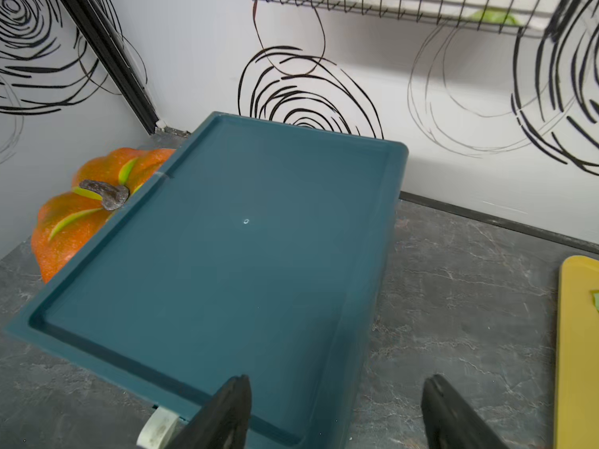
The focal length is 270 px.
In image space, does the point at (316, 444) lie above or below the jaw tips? below
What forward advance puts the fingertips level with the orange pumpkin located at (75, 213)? 23.5 centimeters
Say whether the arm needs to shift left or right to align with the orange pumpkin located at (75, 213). left
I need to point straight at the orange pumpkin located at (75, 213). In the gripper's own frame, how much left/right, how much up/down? 31.9 centimeters to the left and 3.3 centimeters down
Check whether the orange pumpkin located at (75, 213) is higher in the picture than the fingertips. yes
